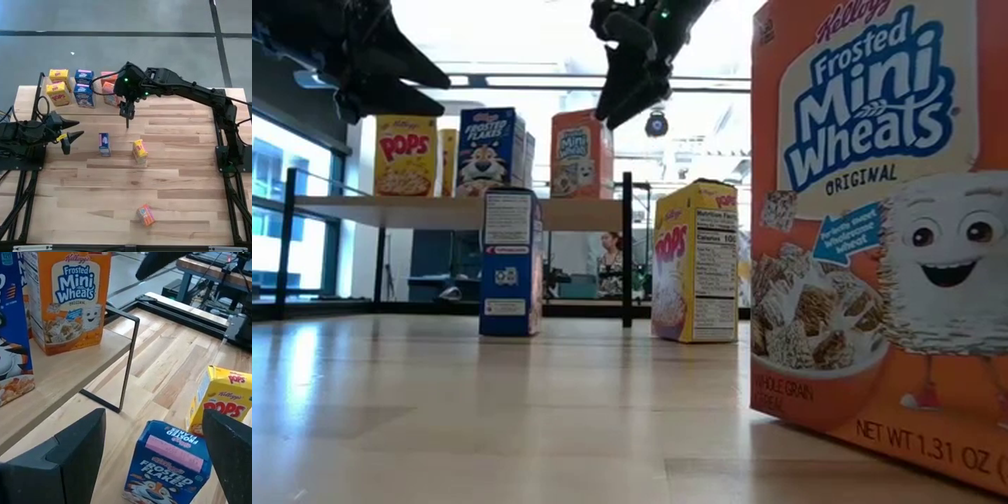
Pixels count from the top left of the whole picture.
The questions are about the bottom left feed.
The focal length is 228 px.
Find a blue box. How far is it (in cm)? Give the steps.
Location: (167, 462)
Edges: (132, 457), (208, 479)
Span in the image = sqrt((208 - 132)^2 + (479 - 457)^2) = 79 px
Actual span ≈ 7.5 cm
Distance from the camera = focal length * actual span / span in the image = 228 * 7.5 / 79 = 21.6 cm
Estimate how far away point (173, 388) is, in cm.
48.0
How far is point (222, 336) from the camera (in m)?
0.69
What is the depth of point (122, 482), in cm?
30.8
